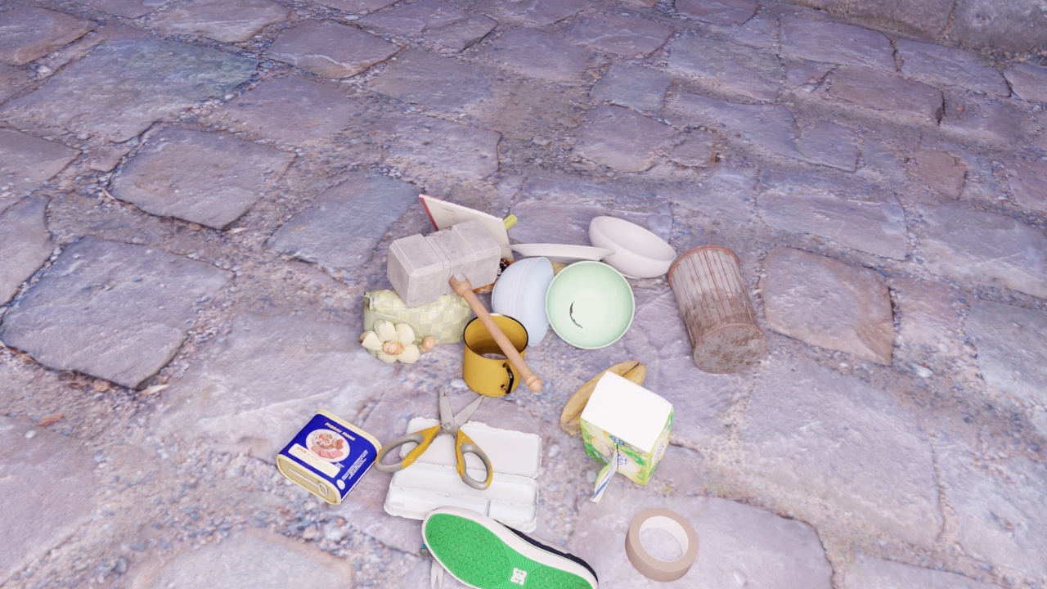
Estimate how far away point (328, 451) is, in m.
1.016
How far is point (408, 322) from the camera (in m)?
1.151
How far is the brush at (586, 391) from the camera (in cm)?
118.3
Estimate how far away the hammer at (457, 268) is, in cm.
112.2
